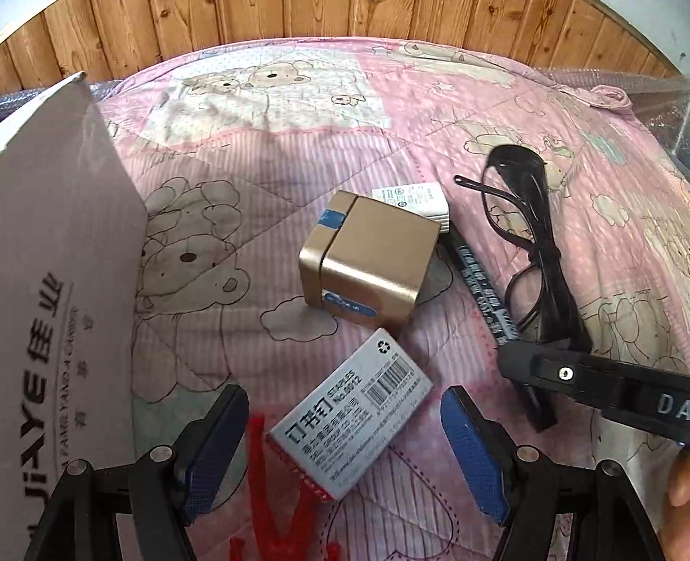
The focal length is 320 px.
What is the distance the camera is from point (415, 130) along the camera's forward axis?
26.1cm

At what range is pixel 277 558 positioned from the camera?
9.5 centimetres

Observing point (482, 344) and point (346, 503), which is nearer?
point (346, 503)

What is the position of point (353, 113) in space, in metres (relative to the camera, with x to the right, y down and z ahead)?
(0.008, -0.157, 0.270)

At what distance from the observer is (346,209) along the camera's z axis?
143 mm

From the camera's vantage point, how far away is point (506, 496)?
0.188ft

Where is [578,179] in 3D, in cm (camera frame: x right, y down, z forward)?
(24.5, -11.2, 25.7)

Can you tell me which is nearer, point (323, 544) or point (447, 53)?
point (323, 544)

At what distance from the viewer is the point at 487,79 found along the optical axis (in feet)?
1.21

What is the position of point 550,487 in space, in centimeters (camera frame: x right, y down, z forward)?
(5.1, 4.9, 5.3)

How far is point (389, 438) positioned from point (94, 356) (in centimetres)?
13.4

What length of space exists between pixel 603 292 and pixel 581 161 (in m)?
0.20

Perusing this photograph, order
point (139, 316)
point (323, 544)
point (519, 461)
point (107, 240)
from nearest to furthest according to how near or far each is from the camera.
1. point (519, 461)
2. point (323, 544)
3. point (107, 240)
4. point (139, 316)

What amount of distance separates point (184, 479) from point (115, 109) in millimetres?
448

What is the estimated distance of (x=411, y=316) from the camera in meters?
0.17

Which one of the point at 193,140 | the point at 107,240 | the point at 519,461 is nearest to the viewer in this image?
the point at 519,461

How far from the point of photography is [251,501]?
0.11m

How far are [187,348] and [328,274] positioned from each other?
0.09 meters

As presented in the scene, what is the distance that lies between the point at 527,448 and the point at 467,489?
0.239ft

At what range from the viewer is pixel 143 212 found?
0.610ft

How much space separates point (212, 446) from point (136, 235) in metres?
0.16

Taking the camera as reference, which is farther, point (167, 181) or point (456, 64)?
point (456, 64)

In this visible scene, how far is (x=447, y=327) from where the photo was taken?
16.4 centimetres
